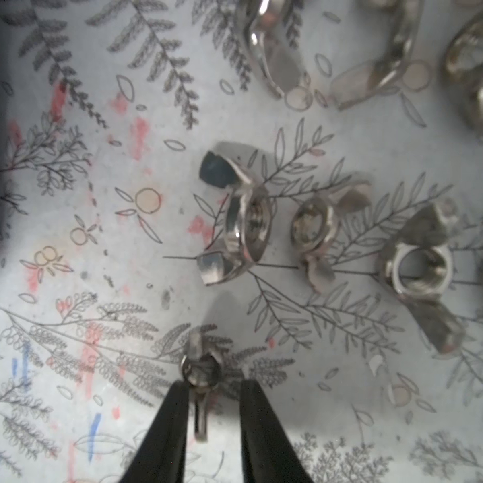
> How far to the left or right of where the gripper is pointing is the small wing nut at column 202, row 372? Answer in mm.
5 millimetres to the left.
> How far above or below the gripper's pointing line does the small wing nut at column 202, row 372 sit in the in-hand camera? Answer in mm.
6 millimetres up.
